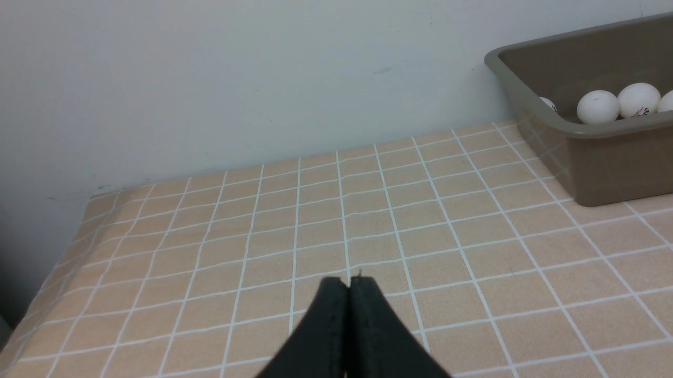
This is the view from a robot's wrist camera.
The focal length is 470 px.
Is the spot at x=368, y=358 further back in the scene than the box at pixel x=605, y=162? Reply YES or NO.
=> NO
Distance of the spot at x=594, y=94 from camera < 10 inches? Reply YES or NO.
=> NO
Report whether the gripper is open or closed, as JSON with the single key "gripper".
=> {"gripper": "closed"}
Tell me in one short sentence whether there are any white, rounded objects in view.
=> Yes, there are white, rounded objects in view.
Measure the straight-line distance from the spot at x=568, y=59 to the box at pixel x=605, y=162.
=> Just about 7.9 inches.
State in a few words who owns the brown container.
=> Can't tell from the photo.
